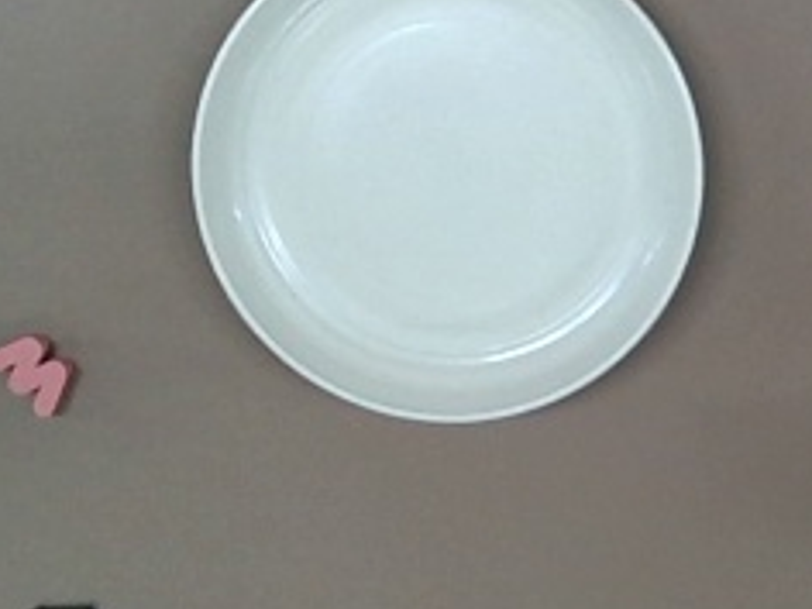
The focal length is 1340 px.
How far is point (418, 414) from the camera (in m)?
0.536
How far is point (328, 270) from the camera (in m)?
0.542
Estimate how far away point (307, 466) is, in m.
0.562
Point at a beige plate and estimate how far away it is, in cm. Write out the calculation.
Pixel: (452, 170)
Edges: (190, 170), (703, 170)
Apparent span = 703 - 190 = 513 px
True span ≈ 19.9 cm
Distance from the camera = focal length · true span / apparent span = 1340 · 19.9 / 513 = 52.0 cm
